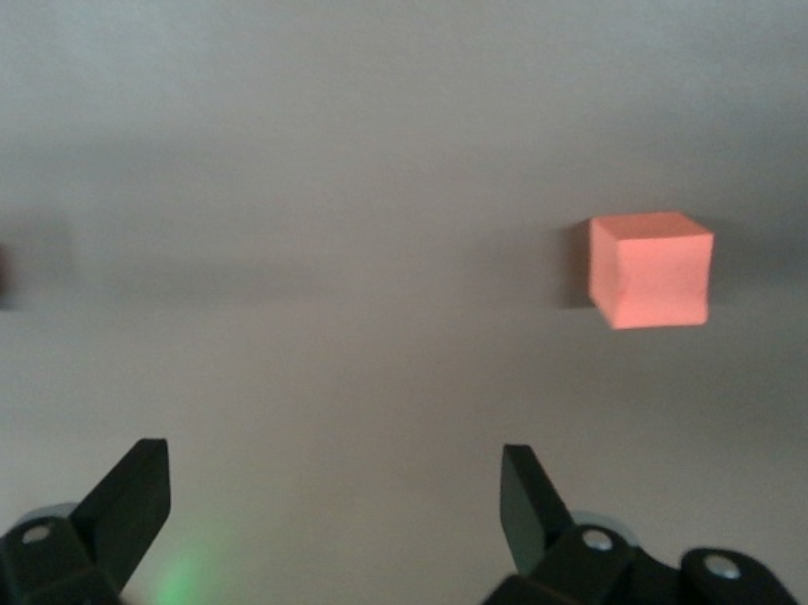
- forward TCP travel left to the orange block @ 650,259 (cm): 19.6
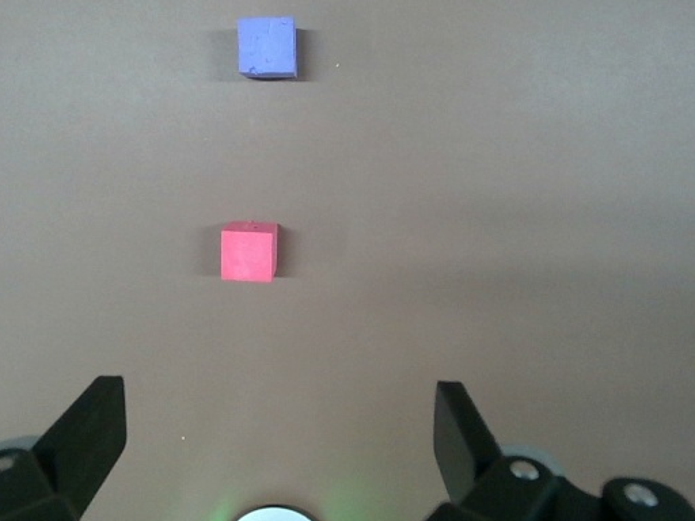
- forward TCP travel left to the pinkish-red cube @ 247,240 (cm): 44.4
